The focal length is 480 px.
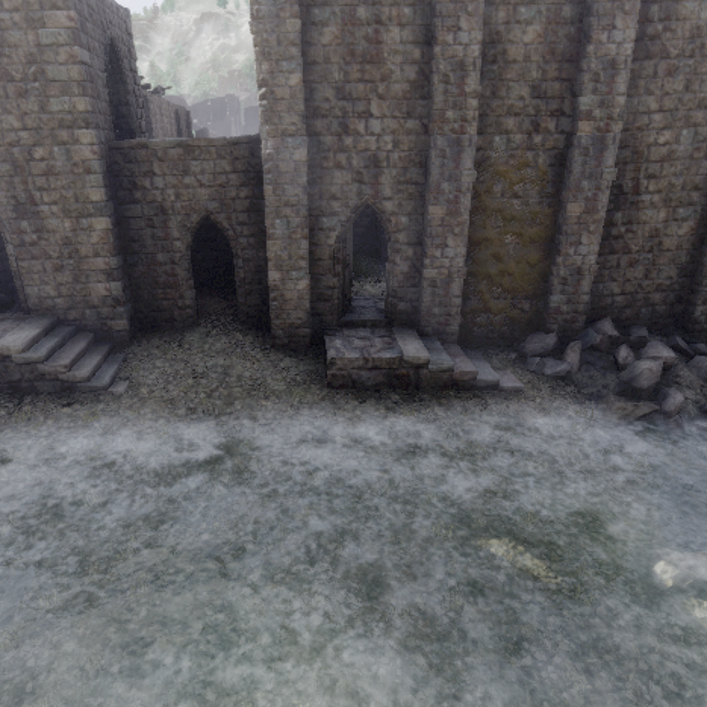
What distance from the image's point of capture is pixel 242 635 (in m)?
8.53

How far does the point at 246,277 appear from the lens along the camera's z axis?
16.4 metres

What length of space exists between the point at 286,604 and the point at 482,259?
1165cm

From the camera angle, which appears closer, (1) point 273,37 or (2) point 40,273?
(1) point 273,37

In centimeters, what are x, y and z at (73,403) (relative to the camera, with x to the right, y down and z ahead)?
(-795, 140, 1319)

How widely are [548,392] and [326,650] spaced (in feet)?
33.9

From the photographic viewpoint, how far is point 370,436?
43.9ft

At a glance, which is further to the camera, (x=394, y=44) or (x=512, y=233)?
(x=512, y=233)

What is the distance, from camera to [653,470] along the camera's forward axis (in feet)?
44.1

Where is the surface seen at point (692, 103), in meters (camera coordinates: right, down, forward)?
(10.02, -7.48, 14.87)

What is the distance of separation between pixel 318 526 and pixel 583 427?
8.09 metres

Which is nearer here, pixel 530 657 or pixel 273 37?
pixel 530 657

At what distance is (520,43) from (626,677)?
14.8 meters

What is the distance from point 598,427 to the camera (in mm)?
14607

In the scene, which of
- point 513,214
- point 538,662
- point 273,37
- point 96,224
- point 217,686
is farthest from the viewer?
point 513,214

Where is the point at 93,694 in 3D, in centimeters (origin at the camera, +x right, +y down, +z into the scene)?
(-403, 521, 752)

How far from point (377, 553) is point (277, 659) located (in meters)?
2.85

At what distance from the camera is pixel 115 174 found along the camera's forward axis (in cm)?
1438

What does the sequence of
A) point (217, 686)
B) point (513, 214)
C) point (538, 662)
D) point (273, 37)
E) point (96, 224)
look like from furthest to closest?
1. point (513, 214)
2. point (96, 224)
3. point (273, 37)
4. point (538, 662)
5. point (217, 686)

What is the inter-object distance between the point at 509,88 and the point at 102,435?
15.0 meters

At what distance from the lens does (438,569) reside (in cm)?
1010

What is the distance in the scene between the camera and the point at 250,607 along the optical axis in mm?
9024

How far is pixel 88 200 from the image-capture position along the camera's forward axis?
13507mm
